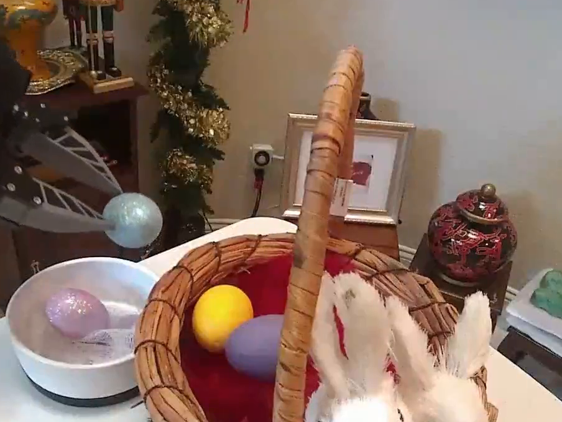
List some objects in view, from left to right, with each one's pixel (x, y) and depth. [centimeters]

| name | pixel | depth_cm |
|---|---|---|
| white bowl | [62, 367] | 44.9 |
| purple egg | [76, 314] | 49.3 |
| yellow egg | [222, 308] | 39.8 |
| purple egg | [252, 348] | 37.1 |
| dark red ornate jar | [472, 236] | 140.1 |

